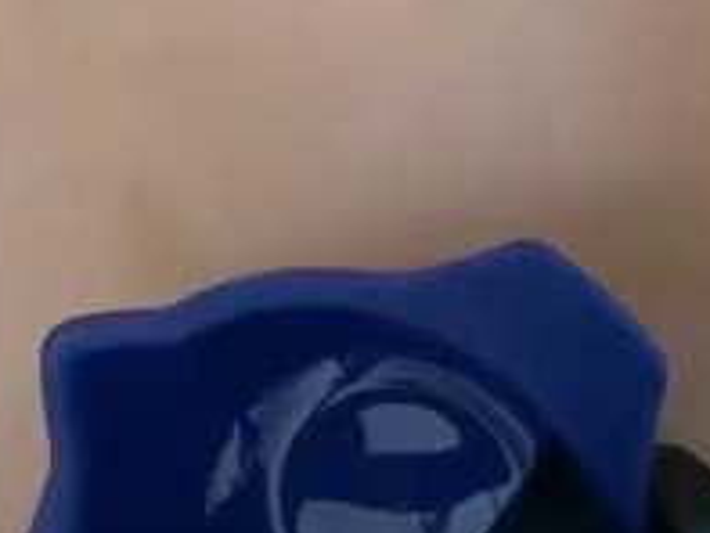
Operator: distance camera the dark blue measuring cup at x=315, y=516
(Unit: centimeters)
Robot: 11.2 cm
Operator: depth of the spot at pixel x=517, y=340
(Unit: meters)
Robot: 0.097 m
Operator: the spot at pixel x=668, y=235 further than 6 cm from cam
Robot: yes
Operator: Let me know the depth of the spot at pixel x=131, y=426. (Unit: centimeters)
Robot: 11.1 cm
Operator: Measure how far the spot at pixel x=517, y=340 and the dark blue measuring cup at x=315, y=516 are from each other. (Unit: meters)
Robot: 0.029 m
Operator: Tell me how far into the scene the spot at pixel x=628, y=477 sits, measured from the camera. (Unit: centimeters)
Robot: 9.2 cm
